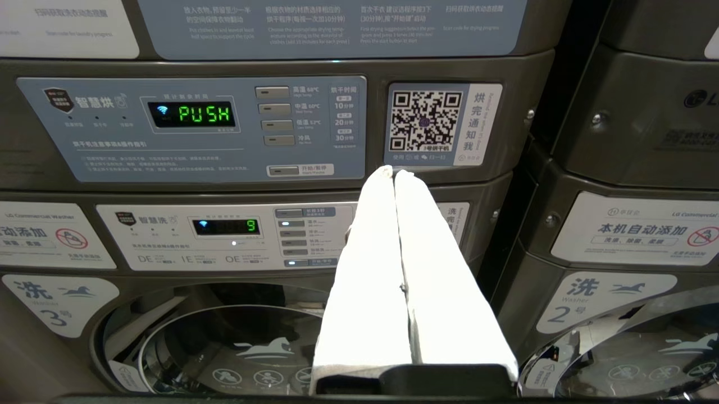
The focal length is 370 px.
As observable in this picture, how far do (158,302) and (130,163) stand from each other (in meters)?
0.27

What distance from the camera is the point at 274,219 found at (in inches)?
15.77

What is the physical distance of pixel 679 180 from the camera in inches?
14.98

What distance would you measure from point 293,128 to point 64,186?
0.835 ft

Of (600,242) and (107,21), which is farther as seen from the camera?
(600,242)

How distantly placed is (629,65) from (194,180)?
0.42 metres

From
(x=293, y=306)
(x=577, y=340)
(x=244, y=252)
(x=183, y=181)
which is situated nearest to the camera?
(x=183, y=181)

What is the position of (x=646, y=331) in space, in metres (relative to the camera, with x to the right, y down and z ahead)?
(0.474, 0.208, 0.602)

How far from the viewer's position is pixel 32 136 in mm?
337

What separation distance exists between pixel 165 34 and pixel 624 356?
32.56 inches

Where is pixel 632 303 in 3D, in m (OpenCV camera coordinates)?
(0.390, 0.140, 0.521)

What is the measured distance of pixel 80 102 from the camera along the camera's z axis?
31.1 cm

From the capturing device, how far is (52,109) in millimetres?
316

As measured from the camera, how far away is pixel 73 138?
1.099ft

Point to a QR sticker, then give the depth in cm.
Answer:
(443, 124), 34.3 cm

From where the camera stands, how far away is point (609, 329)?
1.892 ft

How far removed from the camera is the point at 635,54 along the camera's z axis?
1.046 feet

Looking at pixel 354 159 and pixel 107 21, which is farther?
pixel 354 159

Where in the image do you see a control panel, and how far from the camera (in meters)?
(191, 129), 0.325 meters
